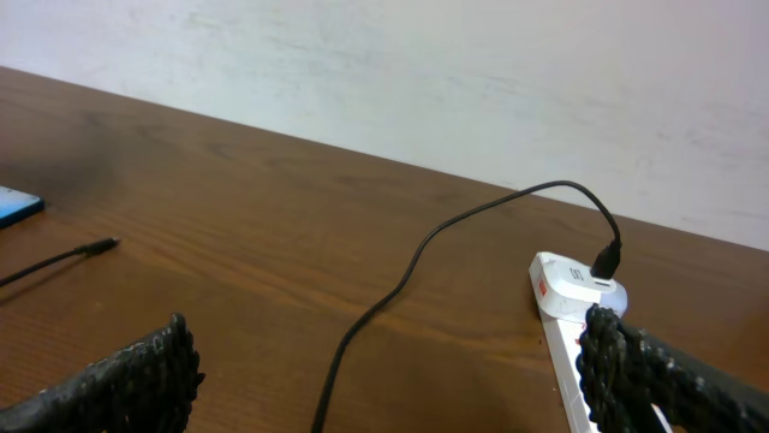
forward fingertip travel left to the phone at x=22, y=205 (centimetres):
25.8
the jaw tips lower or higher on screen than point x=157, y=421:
higher
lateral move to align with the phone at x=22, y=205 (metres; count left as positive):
0.337
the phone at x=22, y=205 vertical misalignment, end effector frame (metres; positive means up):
-0.070
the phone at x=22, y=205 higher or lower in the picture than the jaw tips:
higher
